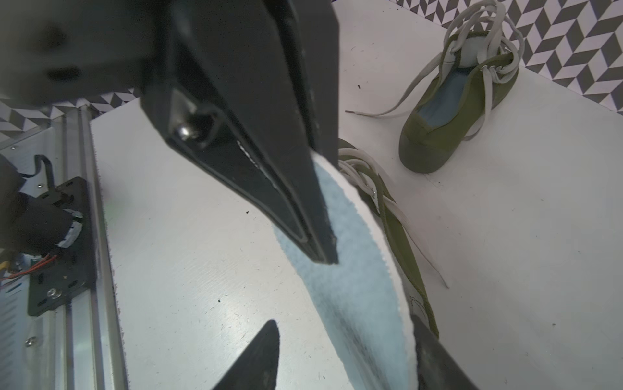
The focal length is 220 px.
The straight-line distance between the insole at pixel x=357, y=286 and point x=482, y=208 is 0.263 m.
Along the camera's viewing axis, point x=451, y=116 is 0.270 m out.
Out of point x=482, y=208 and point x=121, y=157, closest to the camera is point x=482, y=208.
